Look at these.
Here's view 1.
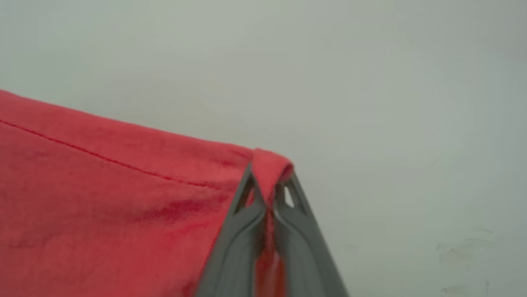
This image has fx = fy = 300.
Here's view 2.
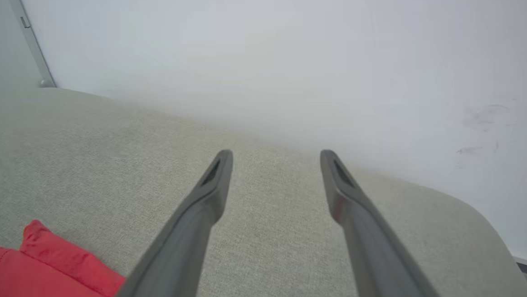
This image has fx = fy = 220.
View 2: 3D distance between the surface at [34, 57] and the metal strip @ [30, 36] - 7.1 cm
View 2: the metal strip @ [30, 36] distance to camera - 75.5 cm
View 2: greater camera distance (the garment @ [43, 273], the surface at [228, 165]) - The garment @ [43, 273]
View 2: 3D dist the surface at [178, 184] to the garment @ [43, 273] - 16.6 cm
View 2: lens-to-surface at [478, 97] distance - 44.6 cm
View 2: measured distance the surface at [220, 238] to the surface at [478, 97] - 59.1 cm
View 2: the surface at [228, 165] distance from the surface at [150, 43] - 68.3 cm
